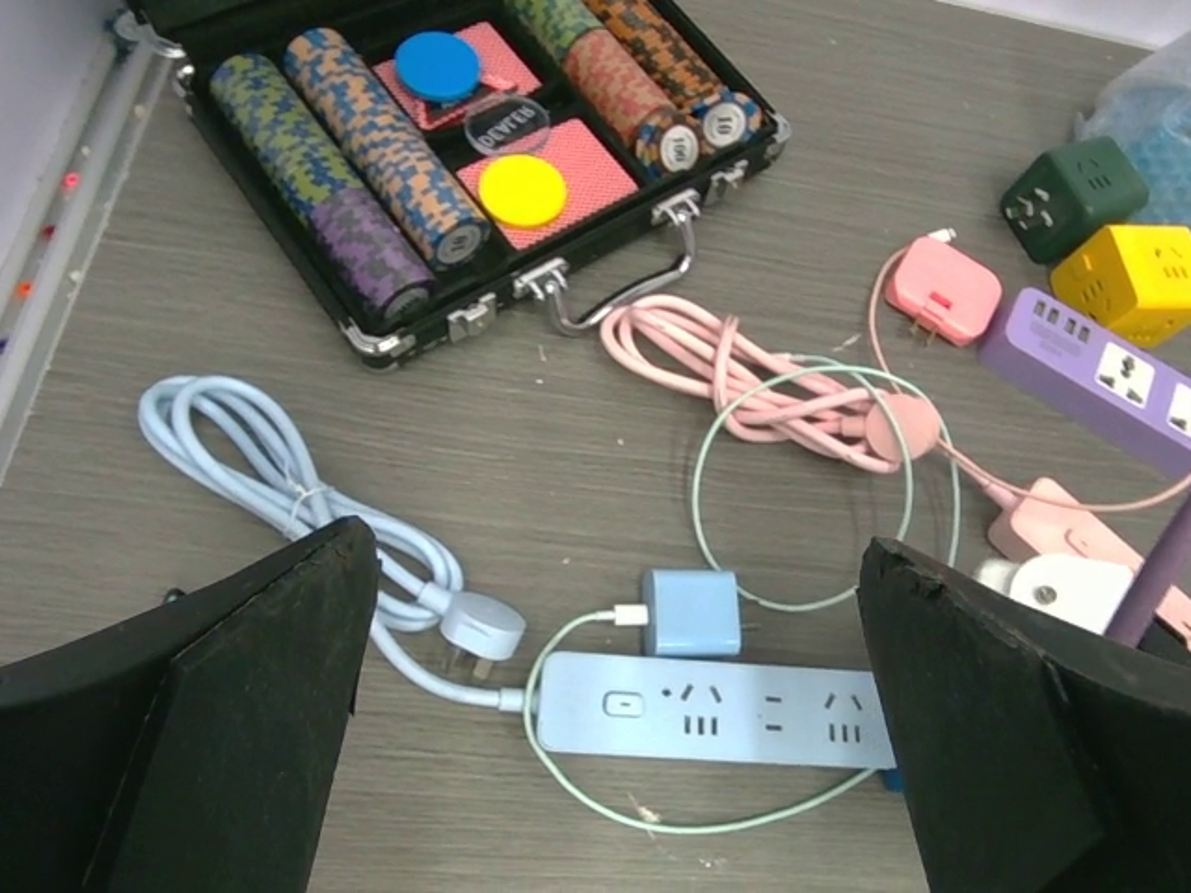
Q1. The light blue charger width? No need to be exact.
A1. 45 mm

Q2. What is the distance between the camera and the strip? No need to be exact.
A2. 371 mm

